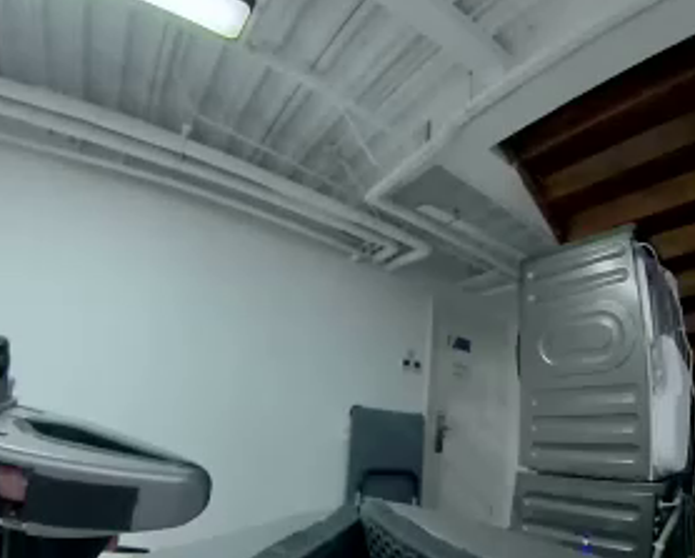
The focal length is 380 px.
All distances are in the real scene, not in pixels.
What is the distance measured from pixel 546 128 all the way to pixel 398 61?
798 millimetres

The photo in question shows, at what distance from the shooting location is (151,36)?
160.2cm

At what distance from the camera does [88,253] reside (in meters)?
1.910

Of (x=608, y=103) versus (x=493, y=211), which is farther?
(x=493, y=211)

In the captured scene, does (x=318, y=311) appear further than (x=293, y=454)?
Yes

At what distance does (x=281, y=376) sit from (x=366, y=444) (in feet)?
2.273

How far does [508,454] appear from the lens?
318.7cm

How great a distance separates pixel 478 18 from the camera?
54.94 inches

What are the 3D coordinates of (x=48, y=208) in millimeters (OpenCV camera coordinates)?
(-1704, -437, 1853)

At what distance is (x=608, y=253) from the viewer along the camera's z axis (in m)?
1.131

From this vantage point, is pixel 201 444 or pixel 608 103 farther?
pixel 201 444

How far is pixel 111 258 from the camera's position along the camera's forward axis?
1968 millimetres

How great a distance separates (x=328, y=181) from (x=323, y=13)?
3.891 ft

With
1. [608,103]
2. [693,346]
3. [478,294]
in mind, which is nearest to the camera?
[608,103]

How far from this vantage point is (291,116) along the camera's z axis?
6.815 feet

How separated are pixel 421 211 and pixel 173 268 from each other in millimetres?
1525

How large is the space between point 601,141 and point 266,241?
2.034m

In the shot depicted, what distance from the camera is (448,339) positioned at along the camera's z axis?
3.133m

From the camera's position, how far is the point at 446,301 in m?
3.242

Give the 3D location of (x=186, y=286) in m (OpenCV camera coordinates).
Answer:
(-0.958, 0.033, 2.153)

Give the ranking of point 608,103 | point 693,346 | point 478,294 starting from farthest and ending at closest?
point 478,294 > point 693,346 > point 608,103

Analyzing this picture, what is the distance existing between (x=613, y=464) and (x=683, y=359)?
1.552ft

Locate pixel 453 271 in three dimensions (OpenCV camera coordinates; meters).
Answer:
(0.955, -0.077, 3.329)
